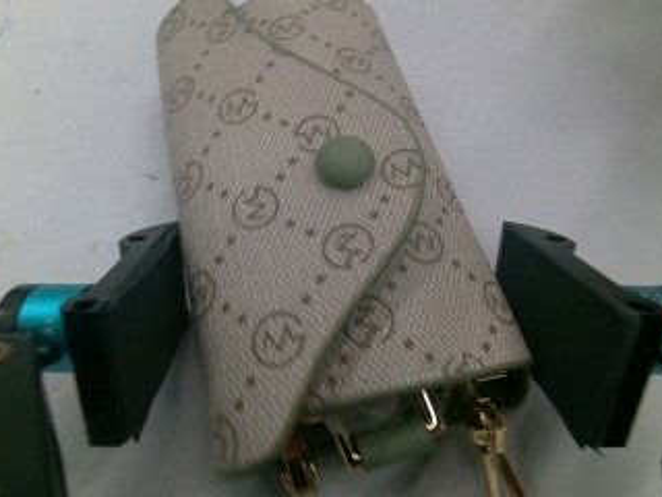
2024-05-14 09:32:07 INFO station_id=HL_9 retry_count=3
Okay, the surface at <518, 67> versus the metal clips at <425, 415>: which one's closer to the camera? Format: JSON Answer: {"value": "metal clips at <425, 415>"}
Along the viewing direction, how far away is the beige key pouch at <317, 239>, in cm? Roughly is fine. Format: JSON Answer: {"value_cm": 7}
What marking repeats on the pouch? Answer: Circled letter M with dotted lines
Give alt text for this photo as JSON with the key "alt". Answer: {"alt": "A beige patterned key pouch between two black gripper jaws on a white surface"}
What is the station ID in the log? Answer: HL_9
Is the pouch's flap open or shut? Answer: The flap is folded over and shut.
